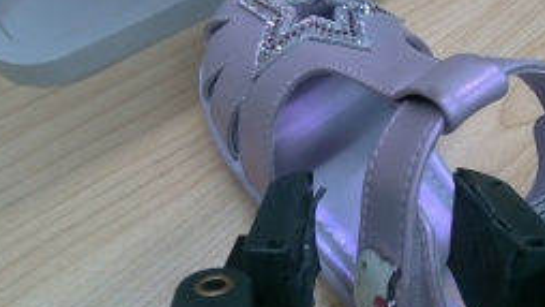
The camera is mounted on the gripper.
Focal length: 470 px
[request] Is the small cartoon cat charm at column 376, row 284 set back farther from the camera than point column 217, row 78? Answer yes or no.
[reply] no
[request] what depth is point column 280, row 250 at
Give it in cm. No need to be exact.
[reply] 7 centimeters
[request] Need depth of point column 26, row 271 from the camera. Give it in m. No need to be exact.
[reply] 0.15 meters
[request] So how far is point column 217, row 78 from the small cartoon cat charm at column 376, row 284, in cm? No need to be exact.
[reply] 9 centimeters
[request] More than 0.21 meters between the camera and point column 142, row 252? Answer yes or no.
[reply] no
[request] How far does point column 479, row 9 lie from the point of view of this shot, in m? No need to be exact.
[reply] 0.21 meters
